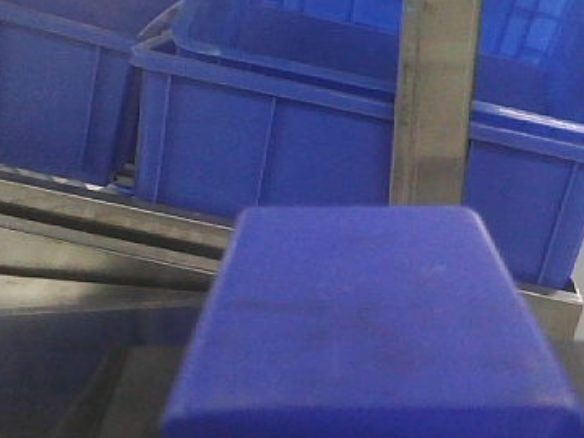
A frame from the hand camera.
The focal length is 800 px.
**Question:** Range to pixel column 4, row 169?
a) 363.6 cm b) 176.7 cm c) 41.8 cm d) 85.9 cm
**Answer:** d

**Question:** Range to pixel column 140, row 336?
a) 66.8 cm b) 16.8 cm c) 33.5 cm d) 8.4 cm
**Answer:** a

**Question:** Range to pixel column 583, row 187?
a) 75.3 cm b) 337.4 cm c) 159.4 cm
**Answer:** a

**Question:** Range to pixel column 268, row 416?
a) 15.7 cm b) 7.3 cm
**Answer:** b

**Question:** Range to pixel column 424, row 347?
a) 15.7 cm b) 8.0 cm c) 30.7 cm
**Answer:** b

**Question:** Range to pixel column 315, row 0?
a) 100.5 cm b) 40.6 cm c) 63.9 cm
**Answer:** a

